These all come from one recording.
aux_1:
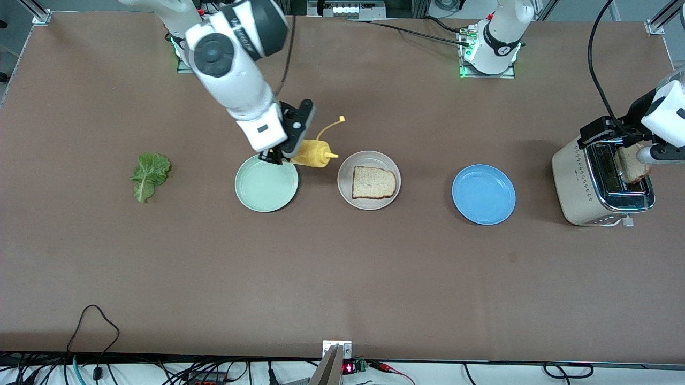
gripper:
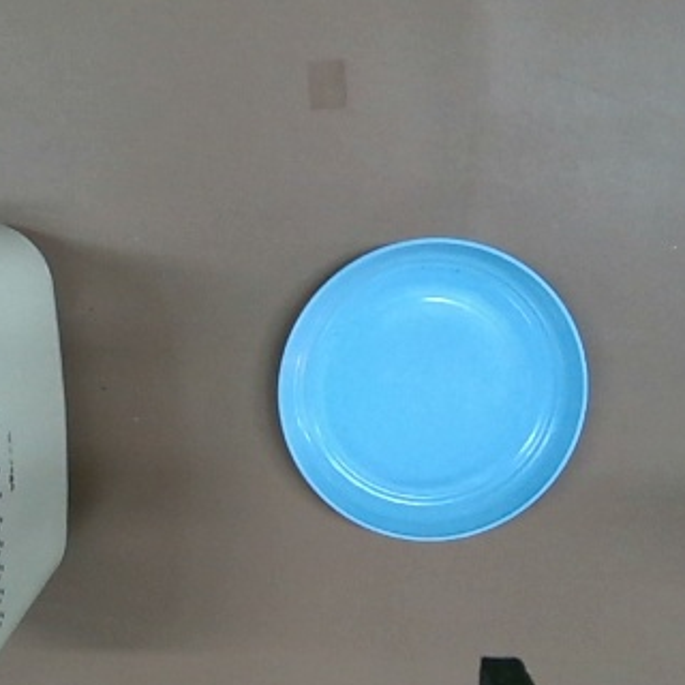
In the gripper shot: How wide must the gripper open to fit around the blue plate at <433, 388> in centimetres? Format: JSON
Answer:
{"value_cm": 20.2}
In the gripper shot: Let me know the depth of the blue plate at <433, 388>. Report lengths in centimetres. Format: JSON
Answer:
{"value_cm": 54.7}
